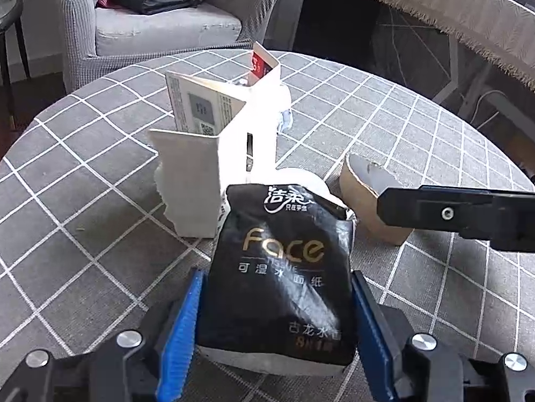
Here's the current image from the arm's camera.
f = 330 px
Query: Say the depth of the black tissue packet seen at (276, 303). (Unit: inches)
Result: approx. 4.1 inches
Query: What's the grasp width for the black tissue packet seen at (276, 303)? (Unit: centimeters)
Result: approx. 4.9 centimeters
